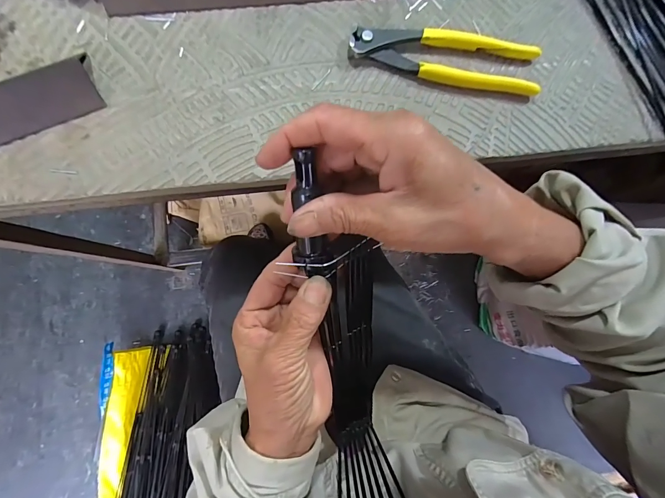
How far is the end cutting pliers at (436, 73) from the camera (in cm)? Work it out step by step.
Edges: (351, 55), (541, 87)
Actual size parallel to the image plane: about 16.5 cm
Size in the image = sqrt((541 - 351)^2 + (87 - 55)^2) = 193 px
Focal length: about 340 px
Depth = focal length * actual size / size in the image = 340 * 16.5 / 193 = 29.1 cm
